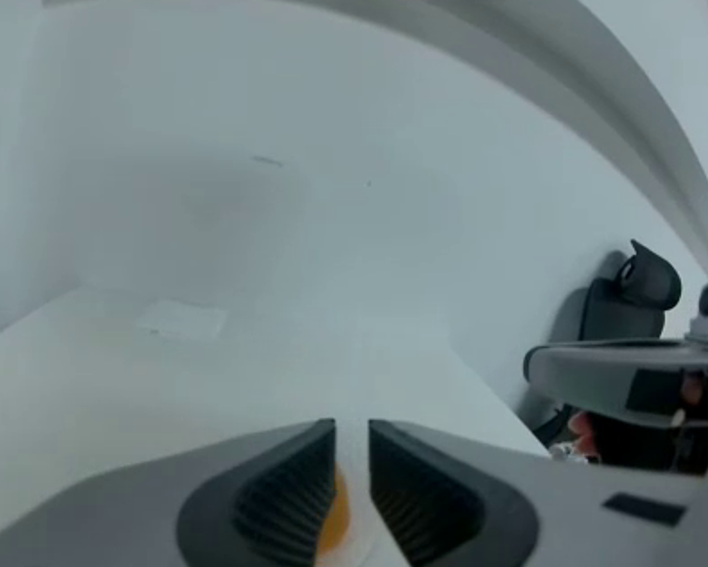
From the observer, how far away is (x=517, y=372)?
0.684 meters

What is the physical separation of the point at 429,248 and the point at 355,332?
8.71 inches

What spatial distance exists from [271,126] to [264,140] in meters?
0.026

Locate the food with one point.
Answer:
(332,512)

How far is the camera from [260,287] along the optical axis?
0.474 meters

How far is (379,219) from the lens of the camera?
0.475 meters

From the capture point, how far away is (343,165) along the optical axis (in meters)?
0.435

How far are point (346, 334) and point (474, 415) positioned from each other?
26.8cm

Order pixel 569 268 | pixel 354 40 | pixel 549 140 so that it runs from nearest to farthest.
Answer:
pixel 354 40
pixel 549 140
pixel 569 268

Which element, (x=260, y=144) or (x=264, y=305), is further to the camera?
(x=264, y=305)

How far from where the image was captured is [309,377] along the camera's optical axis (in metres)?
0.372

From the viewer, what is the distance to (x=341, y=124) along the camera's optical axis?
16.23 inches

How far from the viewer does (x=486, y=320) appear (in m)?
0.596

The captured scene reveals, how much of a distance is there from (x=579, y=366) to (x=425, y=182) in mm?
434

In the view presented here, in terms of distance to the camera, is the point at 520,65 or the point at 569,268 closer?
the point at 520,65

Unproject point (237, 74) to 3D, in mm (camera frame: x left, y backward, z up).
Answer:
(189, -356, 337)

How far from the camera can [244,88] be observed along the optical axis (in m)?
0.366

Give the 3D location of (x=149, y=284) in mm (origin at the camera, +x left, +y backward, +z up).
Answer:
(376, -432, 0)
